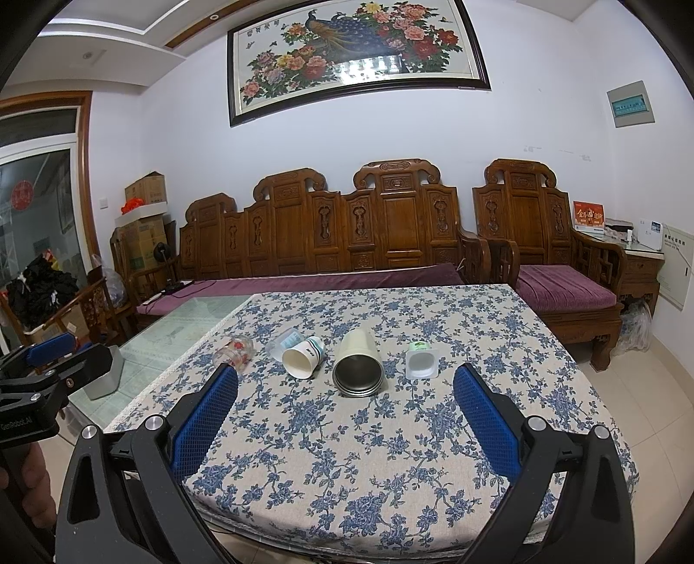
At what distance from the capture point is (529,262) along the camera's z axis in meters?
1.346

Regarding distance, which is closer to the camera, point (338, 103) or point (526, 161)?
point (526, 161)

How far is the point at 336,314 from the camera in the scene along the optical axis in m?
0.800

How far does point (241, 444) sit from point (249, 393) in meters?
0.138

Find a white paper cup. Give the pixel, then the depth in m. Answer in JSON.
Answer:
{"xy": [302, 356], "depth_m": 0.511}

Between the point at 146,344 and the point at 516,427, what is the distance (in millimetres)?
1016

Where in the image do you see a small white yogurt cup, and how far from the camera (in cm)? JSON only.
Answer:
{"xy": [420, 358], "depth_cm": 47.4}

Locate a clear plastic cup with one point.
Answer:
(282, 343)

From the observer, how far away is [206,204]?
1.819 meters

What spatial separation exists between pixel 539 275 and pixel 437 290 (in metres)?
0.716

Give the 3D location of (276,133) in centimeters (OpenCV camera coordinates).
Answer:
(-47.9, -108.9, 155.8)

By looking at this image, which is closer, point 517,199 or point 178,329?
point 178,329

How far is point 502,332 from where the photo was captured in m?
0.577

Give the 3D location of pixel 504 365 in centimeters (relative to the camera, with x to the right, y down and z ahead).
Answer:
(32.4, 15.0, 46.3)

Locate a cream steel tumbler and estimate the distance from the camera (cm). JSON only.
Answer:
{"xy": [359, 363], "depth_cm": 47.1}

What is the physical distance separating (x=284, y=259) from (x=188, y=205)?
1.063 m

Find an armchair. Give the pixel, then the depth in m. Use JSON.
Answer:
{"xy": [560, 260], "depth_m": 1.264}

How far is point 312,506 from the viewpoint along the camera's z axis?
0.261 metres

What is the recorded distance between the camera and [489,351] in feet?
1.698

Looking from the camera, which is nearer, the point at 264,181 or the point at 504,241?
the point at 504,241

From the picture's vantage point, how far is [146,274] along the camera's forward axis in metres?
1.609

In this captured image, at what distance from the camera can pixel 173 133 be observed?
168.2 centimetres
